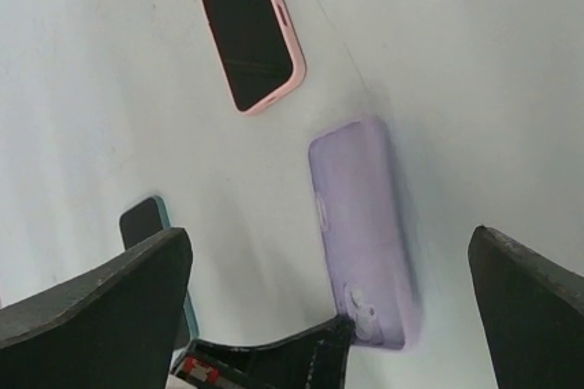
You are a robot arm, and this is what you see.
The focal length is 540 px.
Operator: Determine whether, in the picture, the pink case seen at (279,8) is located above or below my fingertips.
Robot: Above.
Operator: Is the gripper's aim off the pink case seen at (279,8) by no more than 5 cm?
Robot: No.
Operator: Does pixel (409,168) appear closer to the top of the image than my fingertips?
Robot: Yes.
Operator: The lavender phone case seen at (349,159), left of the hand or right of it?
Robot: right
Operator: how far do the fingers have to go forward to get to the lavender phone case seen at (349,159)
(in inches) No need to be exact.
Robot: 7
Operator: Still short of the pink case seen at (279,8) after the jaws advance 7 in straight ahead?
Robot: Yes.
